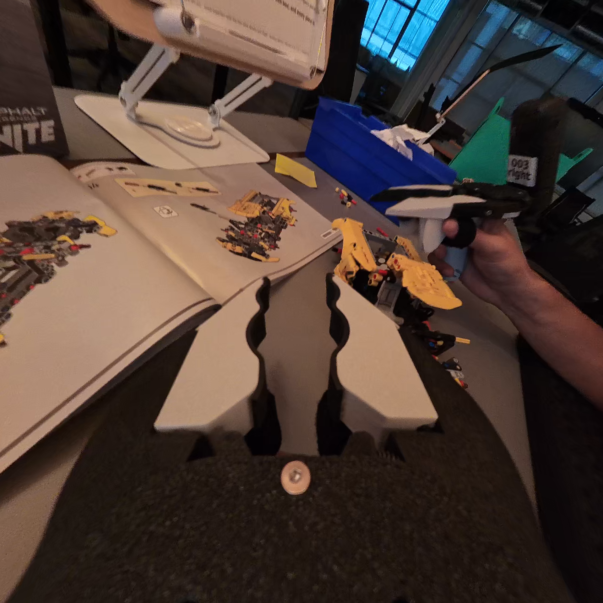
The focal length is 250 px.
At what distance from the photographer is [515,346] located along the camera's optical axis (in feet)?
1.243

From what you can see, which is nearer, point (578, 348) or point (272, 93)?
point (578, 348)

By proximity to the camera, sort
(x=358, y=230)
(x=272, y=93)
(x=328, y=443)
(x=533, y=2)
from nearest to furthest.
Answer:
(x=328, y=443) < (x=358, y=230) < (x=272, y=93) < (x=533, y=2)

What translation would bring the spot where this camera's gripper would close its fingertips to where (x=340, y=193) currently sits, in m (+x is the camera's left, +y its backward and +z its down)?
(-0.072, -0.314, -0.184)

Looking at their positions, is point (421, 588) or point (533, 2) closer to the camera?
point (421, 588)

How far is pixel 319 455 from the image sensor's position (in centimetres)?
16.8

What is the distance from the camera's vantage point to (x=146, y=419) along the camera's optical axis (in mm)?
64

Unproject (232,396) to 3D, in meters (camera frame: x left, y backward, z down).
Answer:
(0.019, -0.069, 0.026)

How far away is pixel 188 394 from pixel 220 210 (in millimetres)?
258

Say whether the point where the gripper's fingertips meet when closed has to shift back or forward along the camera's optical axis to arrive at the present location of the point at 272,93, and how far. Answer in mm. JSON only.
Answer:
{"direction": "forward", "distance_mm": 3401}

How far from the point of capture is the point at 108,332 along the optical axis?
140 millimetres

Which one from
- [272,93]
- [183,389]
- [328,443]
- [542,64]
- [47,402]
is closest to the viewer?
[183,389]

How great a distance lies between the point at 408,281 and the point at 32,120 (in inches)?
13.48

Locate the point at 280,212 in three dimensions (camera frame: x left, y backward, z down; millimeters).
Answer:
(29, -343, -120)

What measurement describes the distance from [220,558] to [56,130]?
1.098 feet

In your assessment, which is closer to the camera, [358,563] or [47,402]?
[358,563]

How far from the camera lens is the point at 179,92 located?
218.6cm

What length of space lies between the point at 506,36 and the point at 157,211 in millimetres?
8018

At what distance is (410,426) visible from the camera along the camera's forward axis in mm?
63

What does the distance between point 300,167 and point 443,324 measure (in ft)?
1.209

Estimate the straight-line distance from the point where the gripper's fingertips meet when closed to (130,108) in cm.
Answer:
36.0

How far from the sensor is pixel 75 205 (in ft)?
0.605

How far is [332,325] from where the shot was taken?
4.68 inches

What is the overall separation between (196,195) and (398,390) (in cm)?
29.4

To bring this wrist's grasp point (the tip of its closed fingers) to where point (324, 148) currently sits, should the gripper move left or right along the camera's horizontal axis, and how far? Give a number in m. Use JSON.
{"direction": "right", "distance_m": 0.046}

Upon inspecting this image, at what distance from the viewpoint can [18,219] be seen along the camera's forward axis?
165 millimetres

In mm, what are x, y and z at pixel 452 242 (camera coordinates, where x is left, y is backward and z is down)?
(-170, -285, -66)
